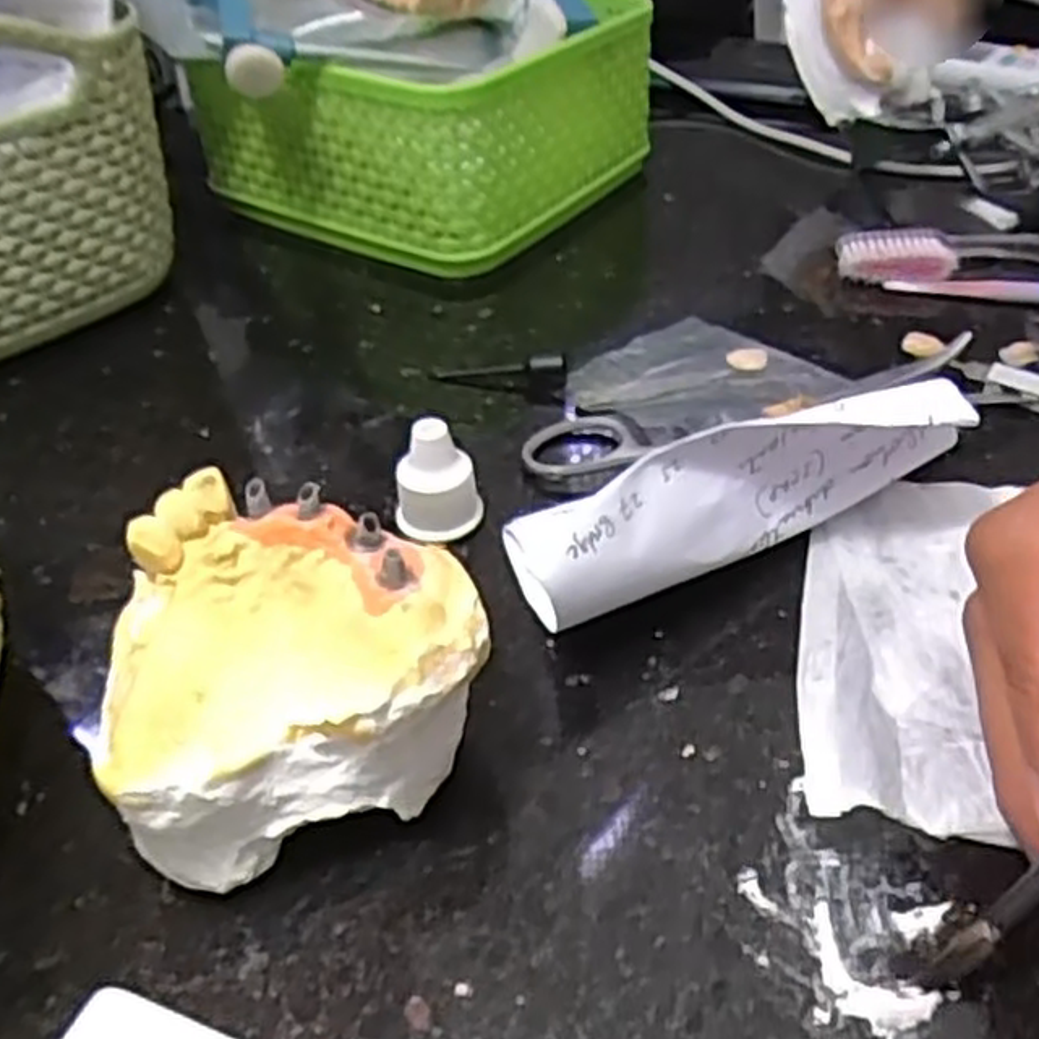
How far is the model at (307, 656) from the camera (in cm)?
18.5
